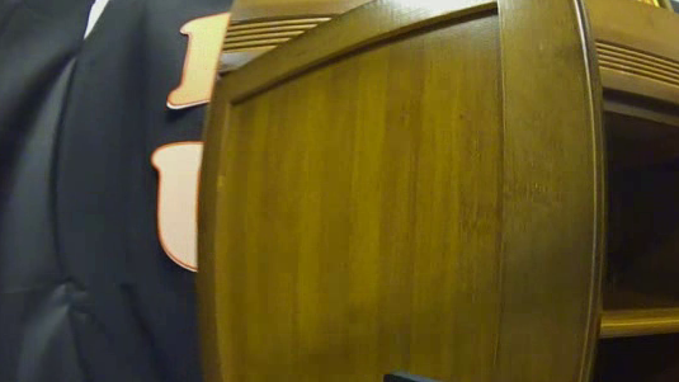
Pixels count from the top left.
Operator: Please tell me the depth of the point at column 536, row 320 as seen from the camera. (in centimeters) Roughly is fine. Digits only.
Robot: 12
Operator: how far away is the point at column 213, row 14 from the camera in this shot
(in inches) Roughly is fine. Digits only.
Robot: 36
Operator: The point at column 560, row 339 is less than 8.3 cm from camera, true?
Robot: no
